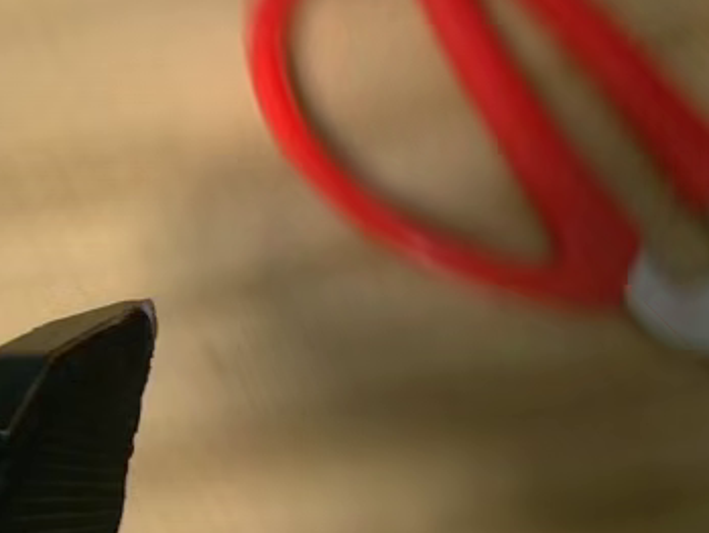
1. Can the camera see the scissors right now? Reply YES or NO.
YES
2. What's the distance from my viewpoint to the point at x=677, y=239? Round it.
13 cm
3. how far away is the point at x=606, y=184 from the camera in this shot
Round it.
13 cm
